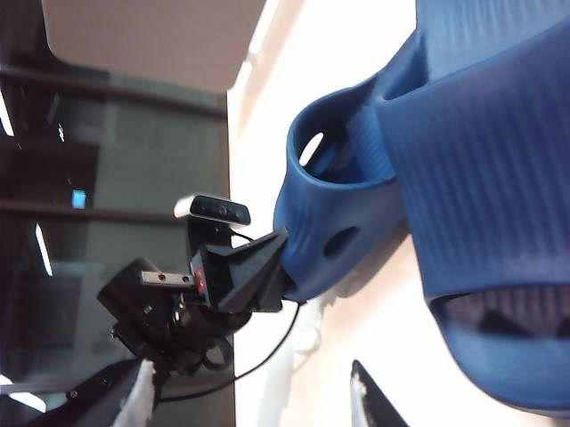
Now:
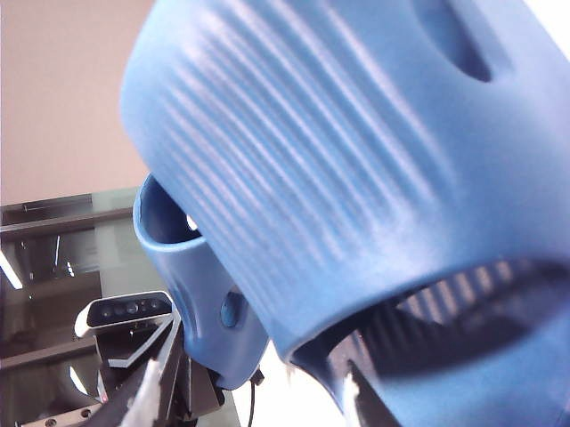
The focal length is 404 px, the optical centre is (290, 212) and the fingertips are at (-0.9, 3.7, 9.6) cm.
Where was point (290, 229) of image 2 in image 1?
[507, 225]
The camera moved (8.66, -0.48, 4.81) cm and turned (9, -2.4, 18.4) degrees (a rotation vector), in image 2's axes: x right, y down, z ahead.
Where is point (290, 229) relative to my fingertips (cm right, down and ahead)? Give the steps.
In image 1: (507, 225)
Lens distortion: small
With the camera's turn undone = (507, 225) rotated by (-9, 2.4, -18.4) degrees = (533, 215)
Disparity in x = 533 - 290 = 243 px
Pixels from centre = 533 - 290 = 243 px
Depth = (focal length · move right - pixels from centre · move ahead) / disparity = (404 · 8.66 - 243 · 4.81) / 243 = (3498.64 - 1168.83) / 243 = 2329.81 / 243 = 9.6 cm
Right of the camera = (x - centre x) · depth / focal length = (290 - 290) · 9.6 / 404 = 0.0 cm
Down from the camera = (y - centre y) · depth / focal length = (229 - 212) · 9.6 / 404 = 0.4 cm
Offset = (right, down, depth) - fingertips = (0.0, 0.4, 9.6) - (-0.9, 3.7, 9.6) = (0.9, -3.3, 0.0) cm
Between the fingers? no
